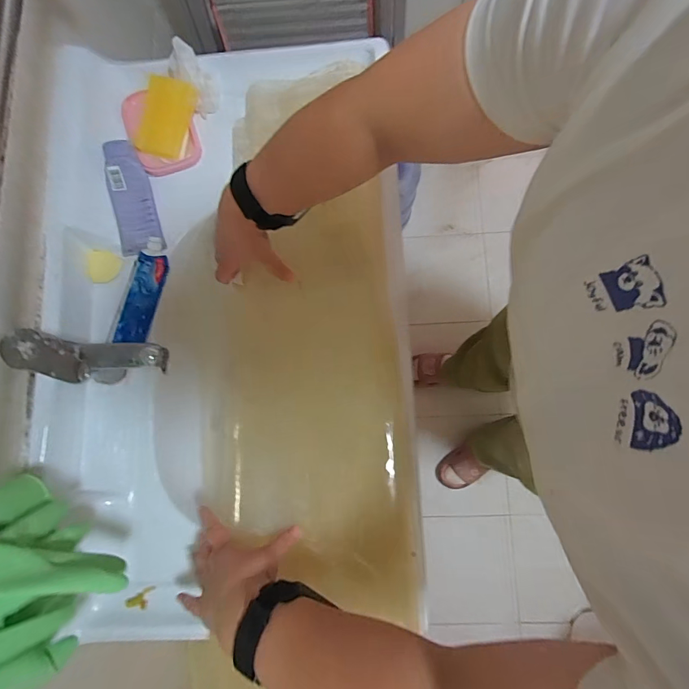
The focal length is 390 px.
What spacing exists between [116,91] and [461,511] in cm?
131.5

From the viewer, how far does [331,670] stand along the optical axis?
25.5cm

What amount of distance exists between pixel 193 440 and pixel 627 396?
52.8 cm

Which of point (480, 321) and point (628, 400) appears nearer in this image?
point (628, 400)

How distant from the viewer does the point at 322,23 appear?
823 mm

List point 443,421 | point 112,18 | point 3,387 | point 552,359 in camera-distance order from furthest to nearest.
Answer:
1. point 443,421
2. point 112,18
3. point 3,387
4. point 552,359

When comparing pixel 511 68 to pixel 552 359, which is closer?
pixel 511 68

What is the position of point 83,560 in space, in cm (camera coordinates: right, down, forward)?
(-23.7, 19.7, 35.1)

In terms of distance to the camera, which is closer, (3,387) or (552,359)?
(552,359)

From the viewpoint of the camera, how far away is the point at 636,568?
180 millimetres

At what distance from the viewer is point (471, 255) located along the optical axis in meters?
1.31

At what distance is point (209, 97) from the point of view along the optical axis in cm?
58.8

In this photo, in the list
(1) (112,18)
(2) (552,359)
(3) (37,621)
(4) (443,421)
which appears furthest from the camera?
(4) (443,421)

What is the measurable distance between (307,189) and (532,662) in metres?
0.38

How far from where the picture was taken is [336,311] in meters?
0.62

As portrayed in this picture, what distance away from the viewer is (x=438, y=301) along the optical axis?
1.30 m

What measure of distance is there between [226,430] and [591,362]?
46.4cm

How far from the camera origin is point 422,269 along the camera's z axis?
1.31 meters

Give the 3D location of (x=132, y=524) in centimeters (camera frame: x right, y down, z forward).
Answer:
(-28.1, 23.9, 51.1)

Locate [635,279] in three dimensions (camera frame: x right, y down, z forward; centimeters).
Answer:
(15.4, -3.4, 20.3)

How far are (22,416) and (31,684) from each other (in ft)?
0.87

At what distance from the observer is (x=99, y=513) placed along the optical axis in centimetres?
49.4

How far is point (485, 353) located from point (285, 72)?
2.500 ft
